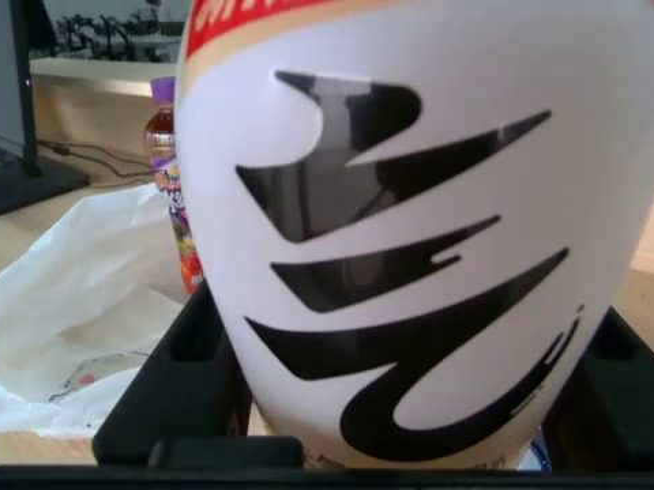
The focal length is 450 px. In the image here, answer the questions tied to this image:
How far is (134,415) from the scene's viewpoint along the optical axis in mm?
73

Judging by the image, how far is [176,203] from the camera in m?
0.420

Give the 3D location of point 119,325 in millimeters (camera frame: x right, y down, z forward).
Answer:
(-199, 78, 450)

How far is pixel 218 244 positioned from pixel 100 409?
299mm

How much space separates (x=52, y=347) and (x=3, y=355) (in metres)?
0.051

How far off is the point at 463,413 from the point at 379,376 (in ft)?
0.051

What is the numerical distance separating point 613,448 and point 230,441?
0.056 m

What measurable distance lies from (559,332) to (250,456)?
4.7 cm

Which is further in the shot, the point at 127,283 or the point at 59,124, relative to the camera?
the point at 59,124

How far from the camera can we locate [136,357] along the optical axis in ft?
1.340

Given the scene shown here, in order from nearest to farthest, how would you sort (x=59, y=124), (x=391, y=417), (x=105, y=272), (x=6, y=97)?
(x=391, y=417)
(x=105, y=272)
(x=6, y=97)
(x=59, y=124)

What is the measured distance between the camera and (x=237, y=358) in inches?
3.43

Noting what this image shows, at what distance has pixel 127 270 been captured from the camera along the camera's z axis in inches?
19.09

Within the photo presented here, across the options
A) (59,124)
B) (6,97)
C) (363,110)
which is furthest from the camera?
(59,124)

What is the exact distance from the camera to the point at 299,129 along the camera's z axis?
0.165ft

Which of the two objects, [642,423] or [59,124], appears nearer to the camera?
[642,423]

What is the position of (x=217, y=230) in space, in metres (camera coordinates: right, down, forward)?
(-0.015, -0.002, 0.063)

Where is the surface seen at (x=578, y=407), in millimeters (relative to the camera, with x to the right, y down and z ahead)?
(44, 28, 77)

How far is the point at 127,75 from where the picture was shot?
728 millimetres

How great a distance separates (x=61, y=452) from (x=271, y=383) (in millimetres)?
349

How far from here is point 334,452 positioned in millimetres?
76

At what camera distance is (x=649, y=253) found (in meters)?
0.432
